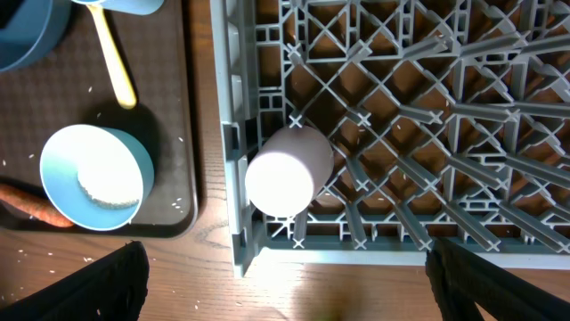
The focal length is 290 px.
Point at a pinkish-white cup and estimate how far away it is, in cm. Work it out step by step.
Pixel: (285, 174)
Opposite edges: (261, 149), (318, 193)
Span in pixels = √((318 - 261)² + (193 - 149)²) = 72 px
Physical span ≈ 5.8 cm
Distance from the camera = focal length × physical span / span in pixels = 290 × 5.8 / 72 = 23.4 cm
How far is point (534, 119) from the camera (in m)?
0.280
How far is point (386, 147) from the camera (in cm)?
30.2
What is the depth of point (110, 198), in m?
0.360
